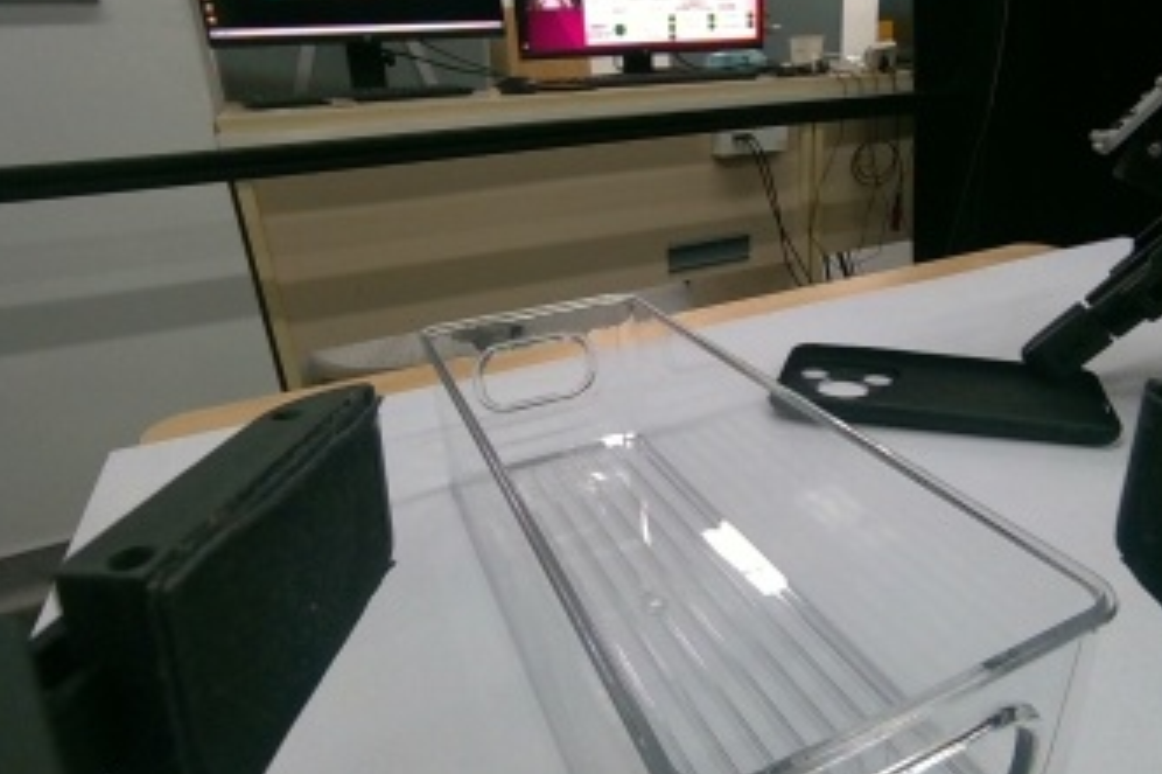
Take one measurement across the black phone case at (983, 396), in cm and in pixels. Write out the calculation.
True span ≈ 16.6 cm
Edges: (782, 376), (1109, 410)
Span in the image = sqrt((1109 - 782)^2 + (410 - 376)^2) = 329 px
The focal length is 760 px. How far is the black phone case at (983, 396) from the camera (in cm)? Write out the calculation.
Distance from the camera = focal length * true span / span in the image = 760 * 16.6 / 329 = 38.3 cm
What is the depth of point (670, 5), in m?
1.818
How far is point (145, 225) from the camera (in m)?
1.204
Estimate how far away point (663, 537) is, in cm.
29.7
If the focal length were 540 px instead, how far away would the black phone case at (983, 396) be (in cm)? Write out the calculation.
Distance from the camera = focal length * true span / span in the image = 540 * 16.6 / 329 = 27.2 cm
